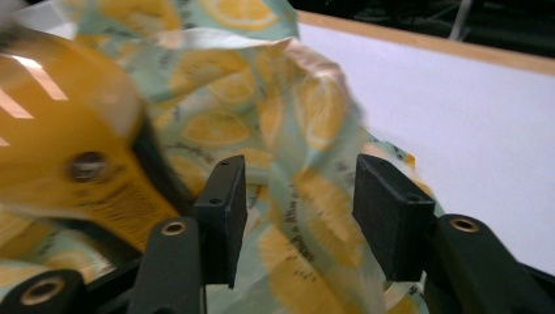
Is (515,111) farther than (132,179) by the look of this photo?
Yes

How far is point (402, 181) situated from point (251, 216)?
0.131m

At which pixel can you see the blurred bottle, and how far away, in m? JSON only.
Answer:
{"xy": [71, 157], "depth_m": 0.084}

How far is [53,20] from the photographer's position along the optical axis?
18.97 inches

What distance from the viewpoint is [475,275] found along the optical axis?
52 millimetres

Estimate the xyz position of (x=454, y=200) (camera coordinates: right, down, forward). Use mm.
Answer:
(117, 29, 186)

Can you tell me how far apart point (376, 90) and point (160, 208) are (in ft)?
0.746

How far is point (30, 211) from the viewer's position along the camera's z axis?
87 millimetres

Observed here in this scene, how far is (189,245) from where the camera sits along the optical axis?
60 mm

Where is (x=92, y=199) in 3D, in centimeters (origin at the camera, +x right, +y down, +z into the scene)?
(-6.3, 1.5, 9.6)

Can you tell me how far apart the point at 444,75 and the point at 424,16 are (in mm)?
1745

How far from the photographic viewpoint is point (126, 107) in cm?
9.7

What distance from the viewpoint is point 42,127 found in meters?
0.078

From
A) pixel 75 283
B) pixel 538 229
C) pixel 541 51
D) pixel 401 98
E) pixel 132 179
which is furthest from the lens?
pixel 541 51

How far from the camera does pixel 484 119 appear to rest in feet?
0.750

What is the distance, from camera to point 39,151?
0.079 m

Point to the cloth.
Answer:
[295, 170]

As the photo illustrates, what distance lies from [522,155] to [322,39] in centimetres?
23.5

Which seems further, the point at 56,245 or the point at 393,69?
the point at 393,69
